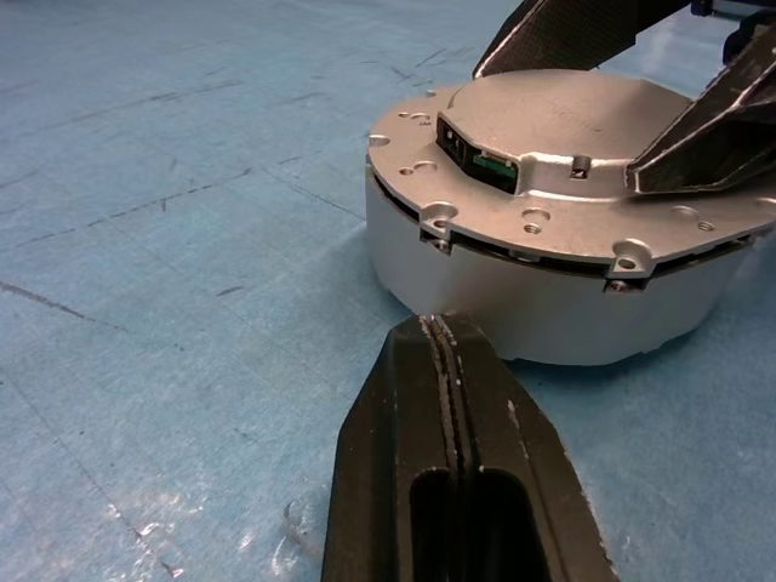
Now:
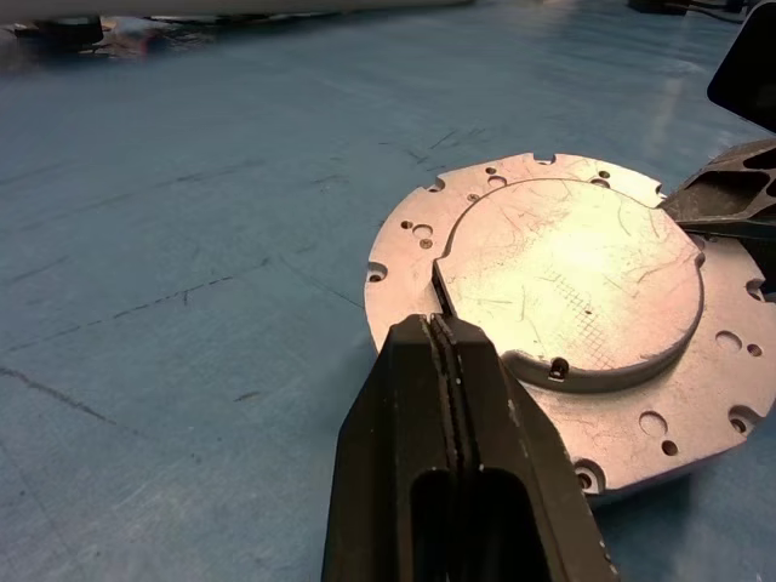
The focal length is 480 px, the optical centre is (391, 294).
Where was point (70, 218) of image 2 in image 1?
[39, 136]
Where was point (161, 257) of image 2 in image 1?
[137, 170]
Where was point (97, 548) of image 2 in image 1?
[81, 428]
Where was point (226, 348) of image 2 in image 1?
[207, 249]
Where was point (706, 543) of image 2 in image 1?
[695, 408]
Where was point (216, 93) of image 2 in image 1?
[189, 19]
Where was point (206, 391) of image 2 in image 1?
[188, 287]
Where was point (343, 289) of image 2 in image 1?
[328, 195]
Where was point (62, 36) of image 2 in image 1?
out of view
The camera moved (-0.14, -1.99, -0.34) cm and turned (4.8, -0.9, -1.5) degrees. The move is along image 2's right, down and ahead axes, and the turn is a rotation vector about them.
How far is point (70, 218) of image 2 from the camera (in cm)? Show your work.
Match in image 1: (39, 136)
Lens distortion: too large to triangulate
Depth by eye ≈ 20.5 cm
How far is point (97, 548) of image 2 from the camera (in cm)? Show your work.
Match in image 1: (81, 428)
Lens distortion: small
Without the rotation = (81, 428) rotated by (-4.8, 0.9, 1.5) degrees = (80, 463)
Parallax in y = 463 − 548 = -85 px
Pixels from centre = 463 − 294 = 169 px
Depth = (focal length × move down − pixels from centre × move ahead) ÷ parallax = (480 × (-1.99) − 169 × (-0.34)) ÷ (-85) = (-955.2 − (-57.46)) ÷ (-85) = -897.74 ÷ (-85) = 10.6 cm
